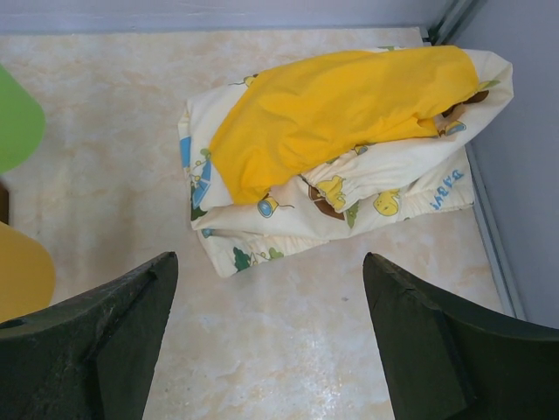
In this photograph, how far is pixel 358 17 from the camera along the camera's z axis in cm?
46.7

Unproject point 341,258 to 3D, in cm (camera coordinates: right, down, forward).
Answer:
(6.6, 4.8, 36.0)

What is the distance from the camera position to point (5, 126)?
24.2 centimetres

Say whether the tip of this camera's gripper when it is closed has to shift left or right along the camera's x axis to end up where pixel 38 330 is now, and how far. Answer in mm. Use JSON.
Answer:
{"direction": "left", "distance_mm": 44}

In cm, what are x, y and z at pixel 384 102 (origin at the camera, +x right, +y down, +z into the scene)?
(10.6, -11.0, 34.2)

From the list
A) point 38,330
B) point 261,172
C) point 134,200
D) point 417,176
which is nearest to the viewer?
point 38,330

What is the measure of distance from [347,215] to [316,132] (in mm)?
87

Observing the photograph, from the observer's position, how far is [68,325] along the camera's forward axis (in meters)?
0.07

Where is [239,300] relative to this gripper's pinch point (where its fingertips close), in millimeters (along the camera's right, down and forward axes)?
(-35, 66, 188)

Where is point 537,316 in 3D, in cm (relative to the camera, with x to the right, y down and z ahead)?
(29.7, 11.9, 38.8)

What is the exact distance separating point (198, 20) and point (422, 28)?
315mm

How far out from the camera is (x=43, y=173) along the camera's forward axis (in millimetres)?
352

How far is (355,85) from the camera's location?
14.11 inches

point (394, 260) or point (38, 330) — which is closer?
point (38, 330)

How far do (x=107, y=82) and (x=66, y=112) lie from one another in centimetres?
5.6

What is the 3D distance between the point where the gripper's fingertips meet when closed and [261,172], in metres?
0.17

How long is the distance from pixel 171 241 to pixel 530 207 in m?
0.40

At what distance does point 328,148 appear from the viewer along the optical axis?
335mm

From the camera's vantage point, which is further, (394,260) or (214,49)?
(214,49)

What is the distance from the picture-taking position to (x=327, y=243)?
0.36 m

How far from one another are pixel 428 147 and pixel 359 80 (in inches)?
4.00

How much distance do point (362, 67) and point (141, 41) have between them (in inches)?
10.46

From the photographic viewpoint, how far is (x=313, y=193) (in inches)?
13.84

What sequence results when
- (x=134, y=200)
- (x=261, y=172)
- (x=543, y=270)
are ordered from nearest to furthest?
1. (x=261, y=172)
2. (x=134, y=200)
3. (x=543, y=270)

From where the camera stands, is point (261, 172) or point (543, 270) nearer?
point (261, 172)

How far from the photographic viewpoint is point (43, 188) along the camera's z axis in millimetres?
348

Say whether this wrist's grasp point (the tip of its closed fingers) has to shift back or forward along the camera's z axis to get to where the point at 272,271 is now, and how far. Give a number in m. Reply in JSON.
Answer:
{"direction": "forward", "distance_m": 0.199}
